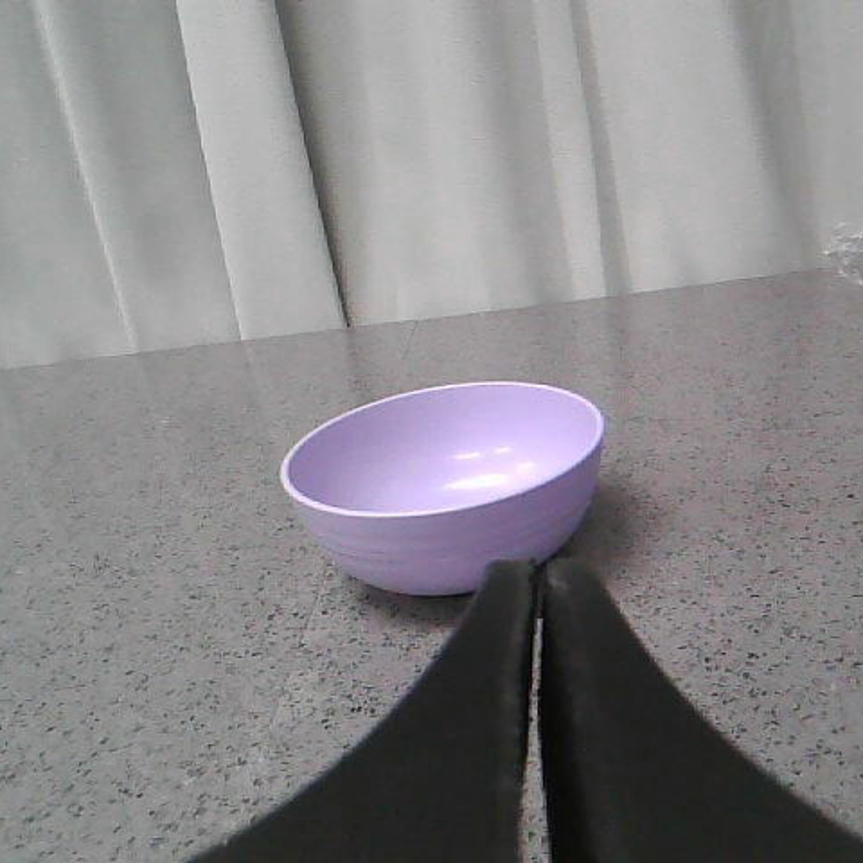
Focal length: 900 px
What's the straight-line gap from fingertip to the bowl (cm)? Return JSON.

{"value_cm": 30.7}

